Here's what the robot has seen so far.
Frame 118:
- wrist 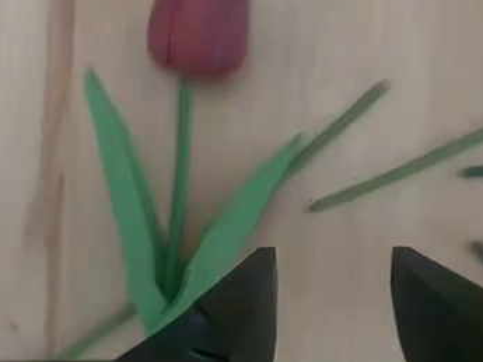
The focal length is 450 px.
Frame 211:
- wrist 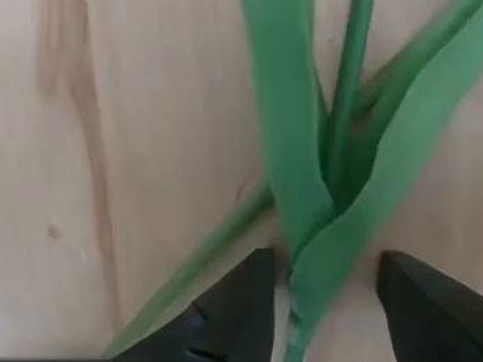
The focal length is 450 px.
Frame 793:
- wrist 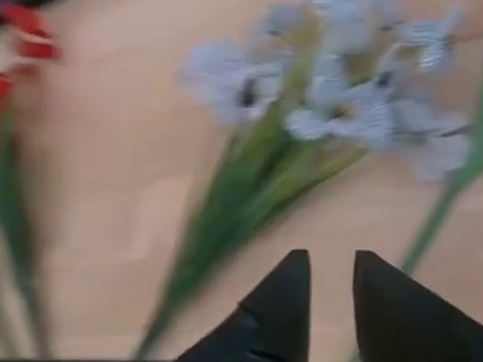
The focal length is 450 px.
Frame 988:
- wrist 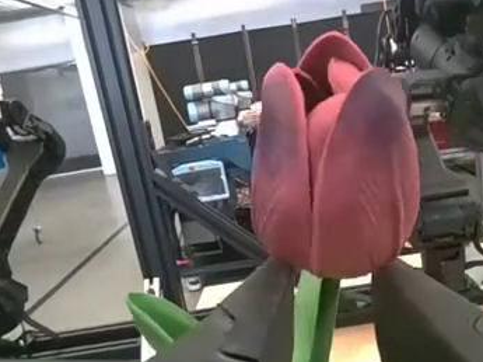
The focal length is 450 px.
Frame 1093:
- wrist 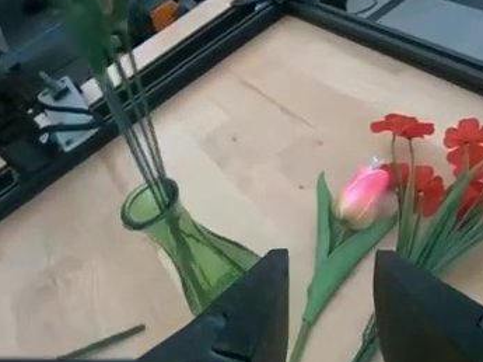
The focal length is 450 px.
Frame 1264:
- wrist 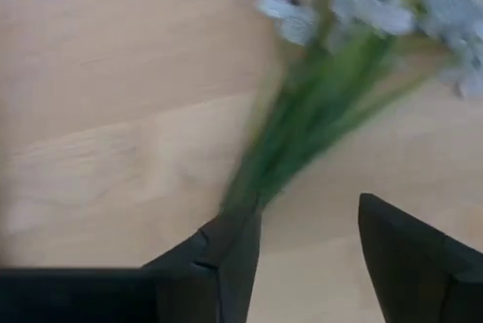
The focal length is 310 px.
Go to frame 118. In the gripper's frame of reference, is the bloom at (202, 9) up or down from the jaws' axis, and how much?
59 millimetres up

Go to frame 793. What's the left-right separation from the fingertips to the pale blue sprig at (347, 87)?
15 millimetres right

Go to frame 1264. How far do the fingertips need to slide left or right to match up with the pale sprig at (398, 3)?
49 millimetres right

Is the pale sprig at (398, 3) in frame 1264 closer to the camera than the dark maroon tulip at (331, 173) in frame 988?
no

